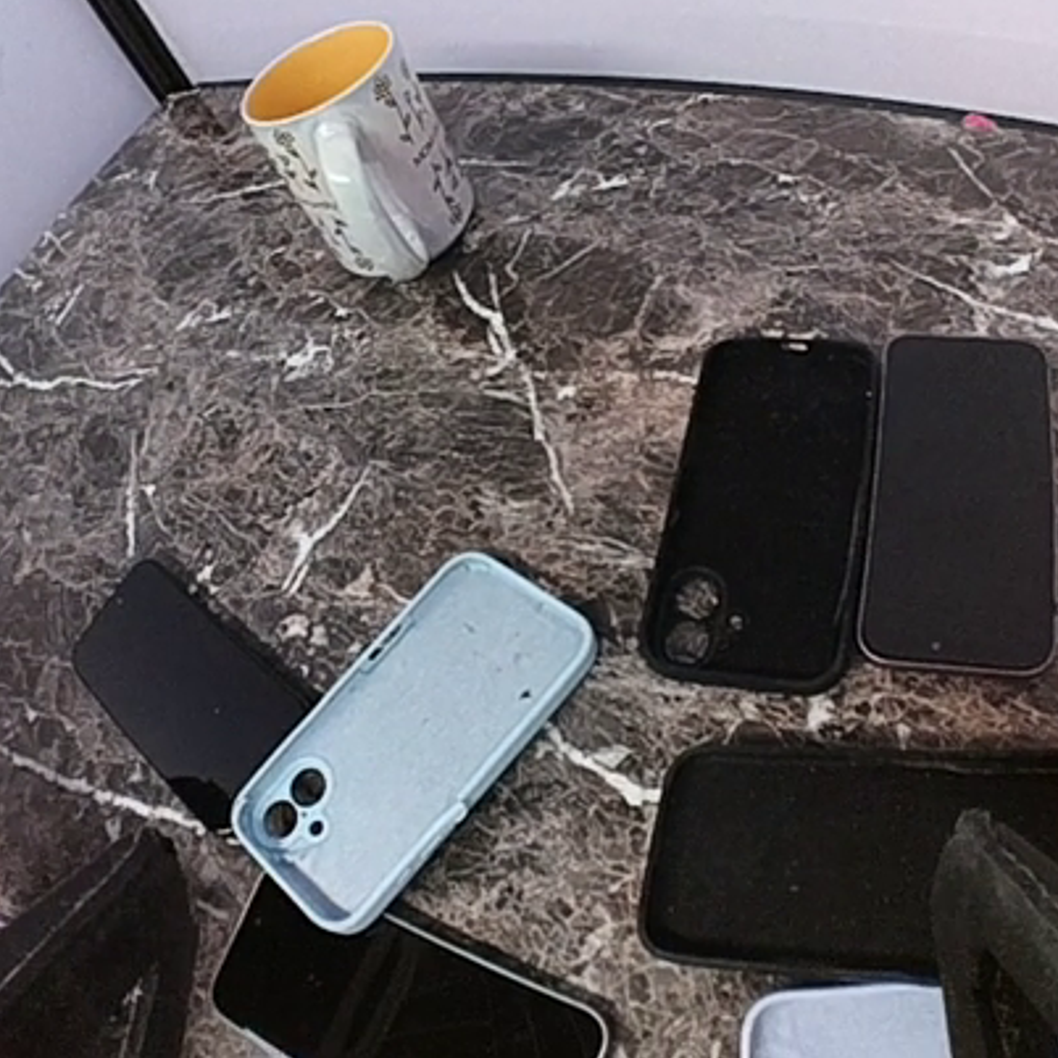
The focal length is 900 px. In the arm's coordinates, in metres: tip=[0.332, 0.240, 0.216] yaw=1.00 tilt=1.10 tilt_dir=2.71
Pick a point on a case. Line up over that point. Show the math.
Case: pixel (361, 793)
Spot straight below the gripper: (735, 960)
Gap right in the picture ≈ -0.134 m
Gap up in the picture ≈ 0.064 m
Picture right, in the arm's axes = (cos(yaw), sin(yaw)) = (cos(1.00), sin(1.00)) = (0.540, 0.841)
Picture up, in the arm's axes = (-sin(yaw), cos(yaw)) = (-0.841, 0.540)
Move = gap right × picture right + gap up × picture up = -0.134 × (0.540, 0.841) + 0.064 × (-0.841, 0.540) = (-0.126, -0.078) m
New position = tip + move = (0.332, 0.240) + (-0.126, -0.078) = (0.206, 0.162) m
Length of the move = √((-0.126)² + (-0.078)²) = 0.148 m
Lined up before the move (within 0.02 m)? 0.148 ≥ 0.02, so no
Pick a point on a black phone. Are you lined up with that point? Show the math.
Black phone: pixel (959, 588)
Spot straight below the gripper: (735, 960)
Gap right in the picture ≈ 0.090 m
Gap up in the picture ≈ 0.116 m
Picture right, in the arm's axes = (cos(yaw), sin(yaw)) = (cos(1.00), sin(1.00)) = (0.540, 0.841)
Picture up, in the arm's axes = (-sin(yaw), cos(yaw)) = (-0.841, 0.540)
Move = gap right × picture right + gap up × picture up = 0.090 × (0.540, 0.841) + 0.116 × (-0.841, 0.540) = (-0.049, 0.138) m
New position = tip + move = (0.332, 0.240) + (-0.049, 0.138) = (0.283, 0.378) m
Length of the move = √((-0.049)² + 0.138²) = 0.146 m
Lined up (within 0.02 m)? 0.146 ≥ 0.02, so no
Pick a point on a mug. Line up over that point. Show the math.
Mug: pixel (338, 109)
Spot straight below the gripper: (735, 960)
Gap right in the picture ≈ -0.132 m
Gap up in the picture ≈ 0.341 m
Picture right, in the arm's axes = (cos(yaw), sin(yaw)) = (cos(1.00), sin(1.00)) = (0.540, 0.841)
Picture up, in the arm's axes = (-sin(yaw), cos(yaw)) = (-0.841, 0.540)
Move = gap right × picture right + gap up × picture up = -0.132 × (0.540, 0.841) + 0.341 × (-0.841, 0.540) = (-0.358, 0.073) m
New position = tip + move = (0.332, 0.240) + (-0.358, 0.073) = (-0.026, 0.313) m
Length of the move = √((-0.358)² + 0.073²) = 0.365 m
Lined up before the move (within 0.02 m)? 0.365 ≥ 0.02, so no
